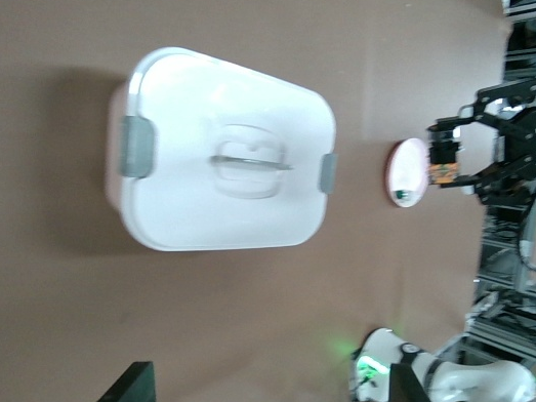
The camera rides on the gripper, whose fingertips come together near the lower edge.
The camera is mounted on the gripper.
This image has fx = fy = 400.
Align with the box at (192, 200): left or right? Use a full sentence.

Relative to the gripper, the box at (192, 200) is on the left.

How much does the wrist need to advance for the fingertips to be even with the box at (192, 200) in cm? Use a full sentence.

The forward offset of the box at (192, 200) from the gripper's fingertips along the gripper's pointing direction is 33.4 centimetres.

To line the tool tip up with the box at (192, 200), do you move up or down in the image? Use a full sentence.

Per the wrist feed, pointing the jaws at the box at (192, 200) needs a move up.

